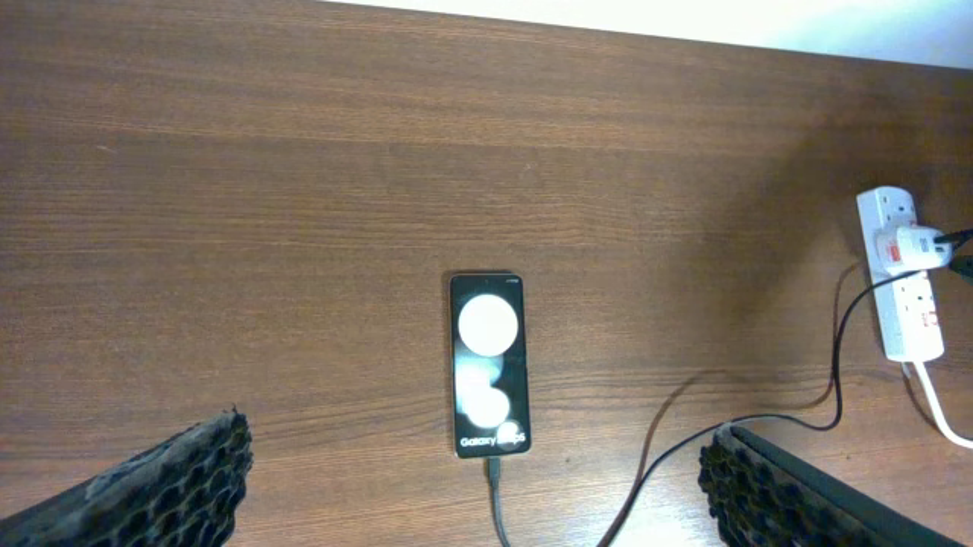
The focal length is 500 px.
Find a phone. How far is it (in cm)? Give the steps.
Position in the image: (491, 404)
Edges: (487, 273), (492, 454)
Size in the image = √((492 - 487)² + (454 - 273)²) = 181 px
True size ≈ 16.5 cm
Distance from the camera = focal length × true size / size in the image = 500 × 16.5 / 181 = 45.6 cm
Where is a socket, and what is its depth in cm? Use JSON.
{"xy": [887, 207], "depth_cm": 58.8}
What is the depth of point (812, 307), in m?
0.565
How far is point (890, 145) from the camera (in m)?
0.646
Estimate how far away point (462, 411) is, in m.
0.443
